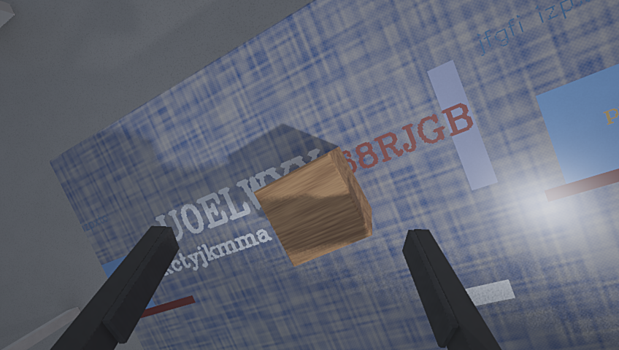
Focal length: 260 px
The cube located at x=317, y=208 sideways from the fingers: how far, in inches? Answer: Right by 0.4 inches.
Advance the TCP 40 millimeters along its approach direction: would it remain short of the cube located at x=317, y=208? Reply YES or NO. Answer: NO.
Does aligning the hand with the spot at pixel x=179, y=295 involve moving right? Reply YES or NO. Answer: NO.
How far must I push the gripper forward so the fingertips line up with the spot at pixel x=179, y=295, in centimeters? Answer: 5.9 centimeters.
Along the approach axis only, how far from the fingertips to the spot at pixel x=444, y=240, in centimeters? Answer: 4.4 centimeters.
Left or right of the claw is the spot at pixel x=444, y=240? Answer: Right.
